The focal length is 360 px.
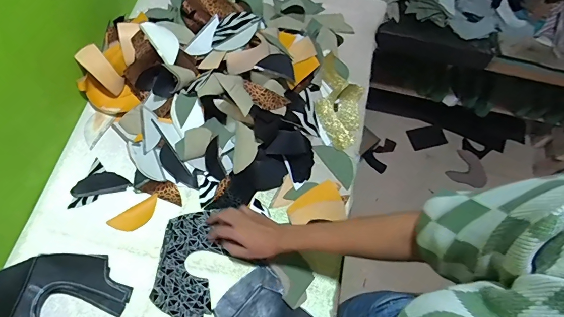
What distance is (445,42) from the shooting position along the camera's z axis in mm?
1090

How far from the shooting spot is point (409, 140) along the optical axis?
5.532 ft

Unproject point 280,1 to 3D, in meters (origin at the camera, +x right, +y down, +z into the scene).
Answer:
(-0.008, -0.406, 0.945)

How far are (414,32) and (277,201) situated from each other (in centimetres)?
69.8

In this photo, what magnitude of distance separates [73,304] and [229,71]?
51.7 centimetres

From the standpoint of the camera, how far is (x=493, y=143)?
170.7 cm

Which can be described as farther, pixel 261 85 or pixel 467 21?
pixel 467 21

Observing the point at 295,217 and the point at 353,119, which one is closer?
the point at 295,217

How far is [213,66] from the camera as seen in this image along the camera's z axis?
686 mm

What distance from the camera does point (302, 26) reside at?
32.91 inches

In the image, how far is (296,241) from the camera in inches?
21.97

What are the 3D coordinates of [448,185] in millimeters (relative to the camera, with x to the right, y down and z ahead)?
(690, 114, 1584)

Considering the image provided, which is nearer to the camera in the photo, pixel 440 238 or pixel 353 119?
pixel 440 238

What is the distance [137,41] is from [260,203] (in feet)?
1.364

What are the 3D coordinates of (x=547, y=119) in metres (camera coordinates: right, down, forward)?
(0.999, -0.147, 1.484)

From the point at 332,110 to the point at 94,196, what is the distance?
536mm

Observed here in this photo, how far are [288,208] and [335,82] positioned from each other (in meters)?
0.327

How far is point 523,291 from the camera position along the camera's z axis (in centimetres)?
24.0

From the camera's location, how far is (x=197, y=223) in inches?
26.28

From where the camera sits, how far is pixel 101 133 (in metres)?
0.723

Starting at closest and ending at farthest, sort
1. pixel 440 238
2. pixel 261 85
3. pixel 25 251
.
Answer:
1. pixel 440 238
2. pixel 25 251
3. pixel 261 85

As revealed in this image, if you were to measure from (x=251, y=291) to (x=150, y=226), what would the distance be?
0.749 feet

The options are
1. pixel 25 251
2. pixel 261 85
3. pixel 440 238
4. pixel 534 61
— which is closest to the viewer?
pixel 440 238
